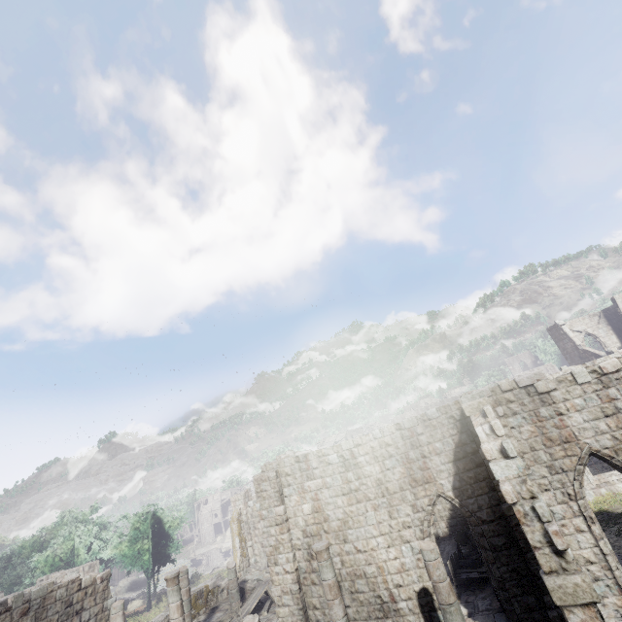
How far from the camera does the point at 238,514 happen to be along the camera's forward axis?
969 inches

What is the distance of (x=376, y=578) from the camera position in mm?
12047

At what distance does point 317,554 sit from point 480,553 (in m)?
6.44

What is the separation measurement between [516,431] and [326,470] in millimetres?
7811

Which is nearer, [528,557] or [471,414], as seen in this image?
[471,414]

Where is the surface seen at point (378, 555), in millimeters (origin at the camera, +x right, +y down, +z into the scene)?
(2655, 9609, 12227)

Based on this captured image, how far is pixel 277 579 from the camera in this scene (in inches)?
524

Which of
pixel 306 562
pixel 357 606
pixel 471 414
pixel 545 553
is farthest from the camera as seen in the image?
pixel 306 562

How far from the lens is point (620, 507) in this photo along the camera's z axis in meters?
15.2

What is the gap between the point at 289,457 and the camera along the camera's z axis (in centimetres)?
1520

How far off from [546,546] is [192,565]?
7975 centimetres

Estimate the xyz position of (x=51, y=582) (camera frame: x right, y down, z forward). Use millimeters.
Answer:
(-11816, 12392, 14188)

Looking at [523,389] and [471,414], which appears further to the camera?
[523,389]

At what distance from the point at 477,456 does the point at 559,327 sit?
24.2 metres

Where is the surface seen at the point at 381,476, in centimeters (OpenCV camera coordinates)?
(293, 690, 1295)

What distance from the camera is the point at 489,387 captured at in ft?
41.2

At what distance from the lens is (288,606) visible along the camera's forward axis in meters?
12.9

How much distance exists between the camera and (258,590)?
17.7 m

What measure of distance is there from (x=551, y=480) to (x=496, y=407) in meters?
2.71

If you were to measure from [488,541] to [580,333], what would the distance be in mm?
27606

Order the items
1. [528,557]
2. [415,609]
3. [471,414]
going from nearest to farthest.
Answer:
1. [471,414]
2. [528,557]
3. [415,609]

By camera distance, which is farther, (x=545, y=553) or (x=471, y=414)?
(x=471, y=414)

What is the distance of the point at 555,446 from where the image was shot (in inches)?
424
